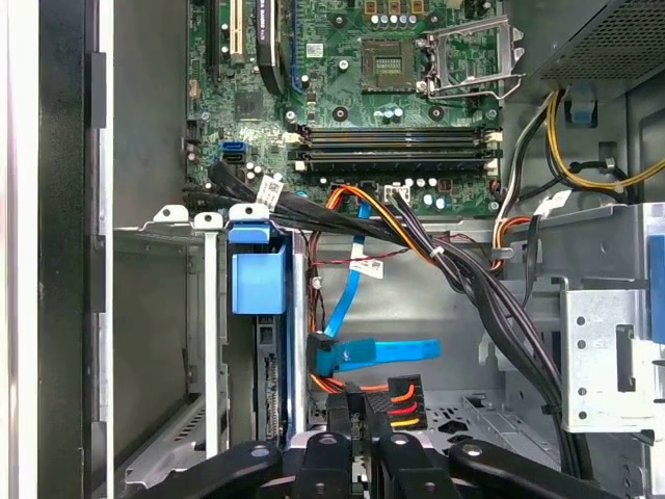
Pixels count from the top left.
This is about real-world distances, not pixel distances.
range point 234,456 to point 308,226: 17.4 cm
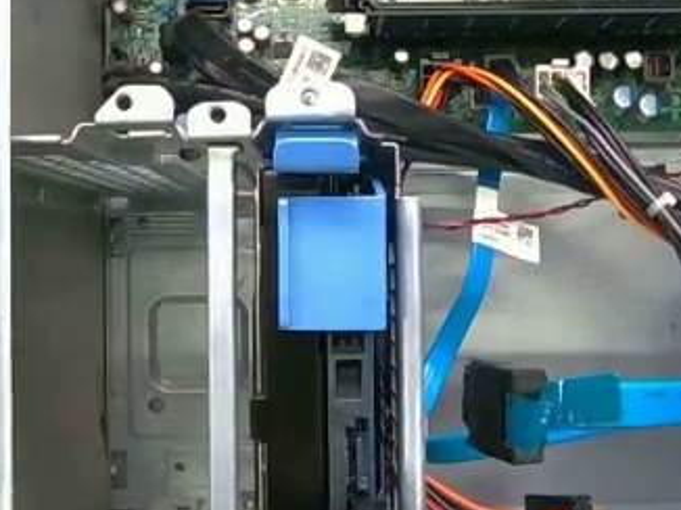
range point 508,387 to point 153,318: 16.2 cm
